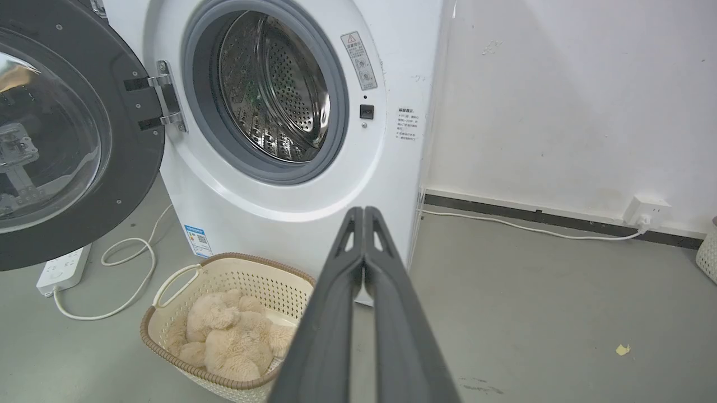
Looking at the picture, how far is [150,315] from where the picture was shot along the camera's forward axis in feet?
1.599

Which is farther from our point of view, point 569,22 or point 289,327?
point 569,22

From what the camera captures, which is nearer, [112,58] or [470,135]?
[112,58]

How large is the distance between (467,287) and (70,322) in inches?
39.45

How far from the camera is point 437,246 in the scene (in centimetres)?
87.1

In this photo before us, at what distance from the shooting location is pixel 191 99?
21.06 inches

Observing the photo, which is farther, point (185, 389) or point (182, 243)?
point (182, 243)

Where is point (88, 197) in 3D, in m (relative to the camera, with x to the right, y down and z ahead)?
(-0.489, -0.002, 0.481)

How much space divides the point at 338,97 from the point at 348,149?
87mm

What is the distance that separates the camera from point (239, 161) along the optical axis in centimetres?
57.8

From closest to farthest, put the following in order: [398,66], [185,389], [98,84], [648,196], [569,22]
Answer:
[398,66] < [98,84] < [185,389] < [569,22] < [648,196]

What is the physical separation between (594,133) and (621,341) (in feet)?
1.820

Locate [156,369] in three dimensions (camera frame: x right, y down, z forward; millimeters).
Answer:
(-416, 354, 545)

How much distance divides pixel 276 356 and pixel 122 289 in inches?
20.37

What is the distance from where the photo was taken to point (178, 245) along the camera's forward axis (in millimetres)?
864

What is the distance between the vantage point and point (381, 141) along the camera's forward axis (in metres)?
0.445

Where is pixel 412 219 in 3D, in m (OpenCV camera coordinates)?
(0.096, 0.036, 0.484)

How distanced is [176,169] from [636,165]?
1.256 meters

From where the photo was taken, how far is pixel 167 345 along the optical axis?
502 millimetres

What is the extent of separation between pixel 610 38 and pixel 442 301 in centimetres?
79.7

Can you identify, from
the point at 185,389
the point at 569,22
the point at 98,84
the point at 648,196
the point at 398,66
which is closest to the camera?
the point at 398,66

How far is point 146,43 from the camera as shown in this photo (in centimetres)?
48.7

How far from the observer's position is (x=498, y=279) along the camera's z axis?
755 mm
